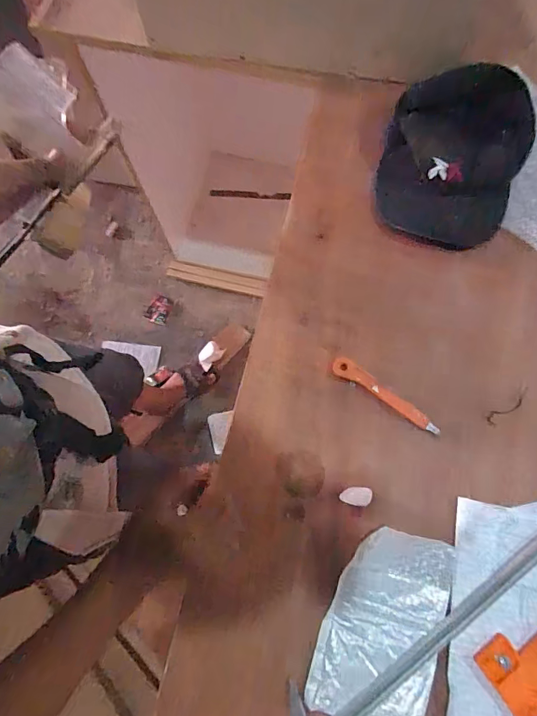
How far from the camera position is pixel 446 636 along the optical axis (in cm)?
41.7

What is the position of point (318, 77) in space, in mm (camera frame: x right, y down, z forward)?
(79, -447, 634)

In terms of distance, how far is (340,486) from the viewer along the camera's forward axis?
1.507 ft

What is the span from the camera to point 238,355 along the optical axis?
143.8 cm

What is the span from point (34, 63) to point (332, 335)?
401mm

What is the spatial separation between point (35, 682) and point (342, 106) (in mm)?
779

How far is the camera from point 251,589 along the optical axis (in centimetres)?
46.3

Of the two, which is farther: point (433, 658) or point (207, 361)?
point (207, 361)

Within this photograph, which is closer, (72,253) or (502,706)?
(502,706)

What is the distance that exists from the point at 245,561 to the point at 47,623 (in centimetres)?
19.4

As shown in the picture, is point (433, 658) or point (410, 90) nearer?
point (433, 658)

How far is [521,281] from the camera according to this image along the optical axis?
0.523 m

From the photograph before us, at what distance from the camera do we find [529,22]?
795 millimetres

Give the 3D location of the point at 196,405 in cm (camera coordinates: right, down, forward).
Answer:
(-23.7, 15.5, 136.9)

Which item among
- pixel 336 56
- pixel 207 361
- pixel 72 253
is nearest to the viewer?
pixel 336 56

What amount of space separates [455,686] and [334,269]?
0.466m

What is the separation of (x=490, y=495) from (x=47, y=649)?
0.463m

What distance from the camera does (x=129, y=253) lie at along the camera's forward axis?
159.6 centimetres

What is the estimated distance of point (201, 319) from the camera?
1536 millimetres

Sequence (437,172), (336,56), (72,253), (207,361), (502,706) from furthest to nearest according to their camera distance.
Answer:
(72,253)
(207,361)
(336,56)
(437,172)
(502,706)

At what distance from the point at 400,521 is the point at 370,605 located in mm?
88

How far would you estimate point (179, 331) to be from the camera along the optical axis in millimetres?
1529

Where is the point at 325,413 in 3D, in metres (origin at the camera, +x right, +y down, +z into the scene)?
(0.068, 0.065, 0.489)
